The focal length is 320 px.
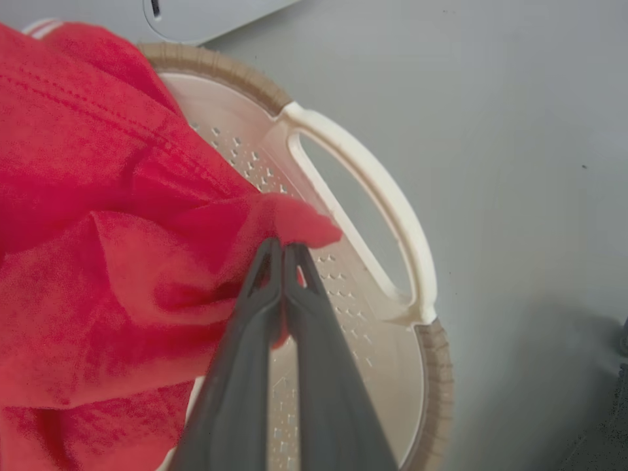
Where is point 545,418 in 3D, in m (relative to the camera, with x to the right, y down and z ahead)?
(0.258, 0.205, 0.370)

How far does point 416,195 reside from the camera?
351 mm

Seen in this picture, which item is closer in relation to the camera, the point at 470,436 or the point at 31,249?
the point at 31,249

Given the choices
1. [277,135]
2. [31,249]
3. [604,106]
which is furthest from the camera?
[604,106]

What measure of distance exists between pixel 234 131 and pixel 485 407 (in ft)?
1.225

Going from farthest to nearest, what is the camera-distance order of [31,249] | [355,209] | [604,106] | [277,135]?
[604,106] → [355,209] → [277,135] → [31,249]

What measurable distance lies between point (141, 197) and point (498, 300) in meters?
0.369

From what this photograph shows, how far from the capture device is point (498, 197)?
0.377 metres

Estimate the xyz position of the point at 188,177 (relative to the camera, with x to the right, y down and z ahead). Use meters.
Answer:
(-0.060, -0.028, 0.150)

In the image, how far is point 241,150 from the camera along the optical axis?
0.194 metres

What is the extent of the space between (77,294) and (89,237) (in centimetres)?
2.4

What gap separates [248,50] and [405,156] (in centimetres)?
19.5

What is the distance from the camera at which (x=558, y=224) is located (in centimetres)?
39.5

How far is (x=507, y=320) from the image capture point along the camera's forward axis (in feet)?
1.205

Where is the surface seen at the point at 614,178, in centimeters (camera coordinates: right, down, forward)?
(38.6, -7.3, 42.3)

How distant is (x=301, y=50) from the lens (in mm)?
332

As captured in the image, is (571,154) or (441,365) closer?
(441,365)

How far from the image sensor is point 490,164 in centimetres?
37.8

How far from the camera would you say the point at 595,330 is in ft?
1.301

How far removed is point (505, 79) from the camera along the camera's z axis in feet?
1.295

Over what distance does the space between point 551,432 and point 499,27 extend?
483 mm

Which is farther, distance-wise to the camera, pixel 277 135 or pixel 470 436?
pixel 470 436

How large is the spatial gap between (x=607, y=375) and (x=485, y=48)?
0.421 m
